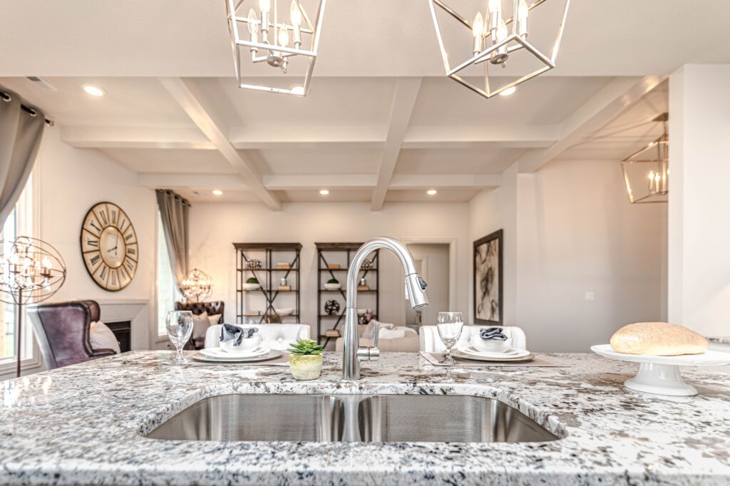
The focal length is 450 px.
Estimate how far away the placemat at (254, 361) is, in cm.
139.0
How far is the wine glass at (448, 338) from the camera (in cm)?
136.9
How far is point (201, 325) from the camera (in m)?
5.676
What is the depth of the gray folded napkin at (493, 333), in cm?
154.8
